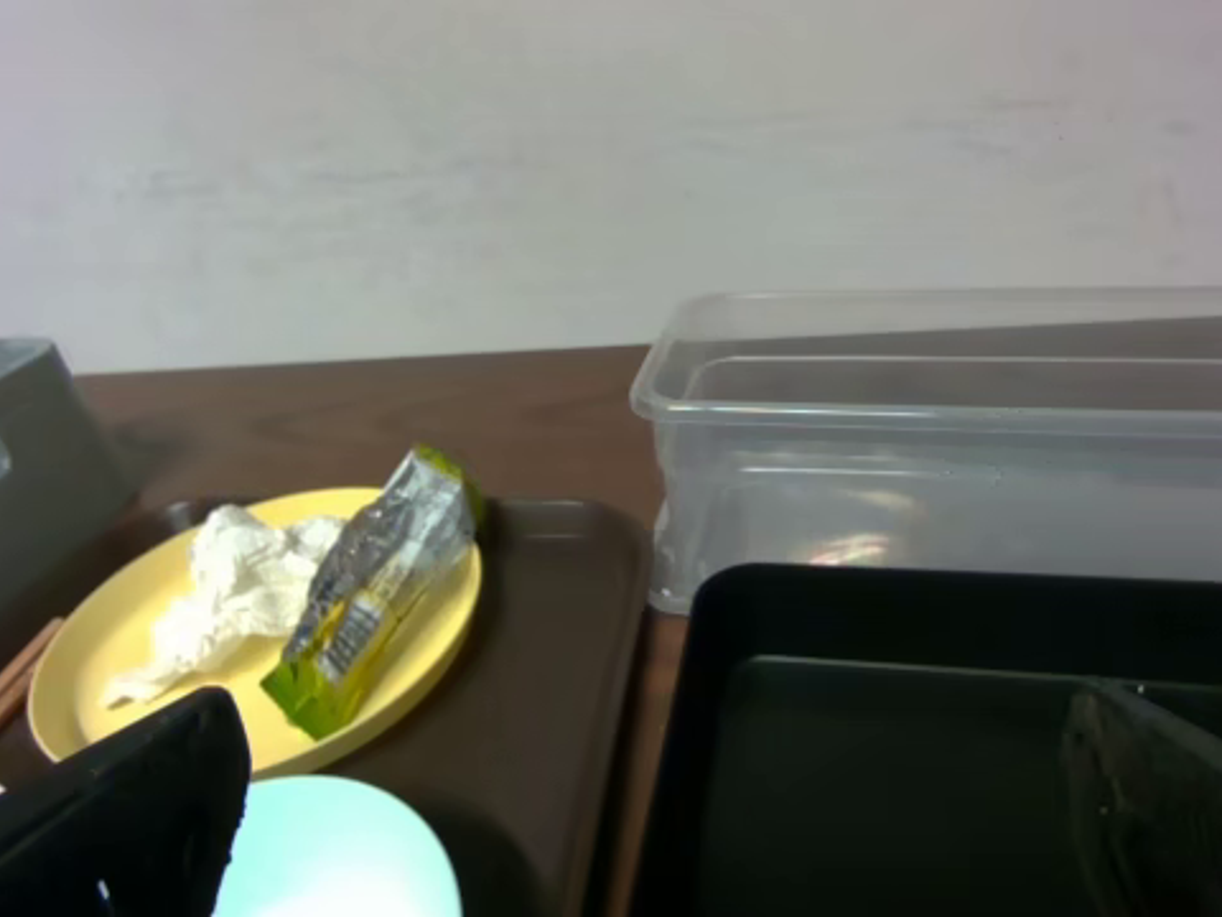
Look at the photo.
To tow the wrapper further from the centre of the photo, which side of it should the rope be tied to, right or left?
left
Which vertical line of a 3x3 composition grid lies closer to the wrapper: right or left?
left
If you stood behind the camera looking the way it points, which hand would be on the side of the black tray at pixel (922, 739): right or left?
right
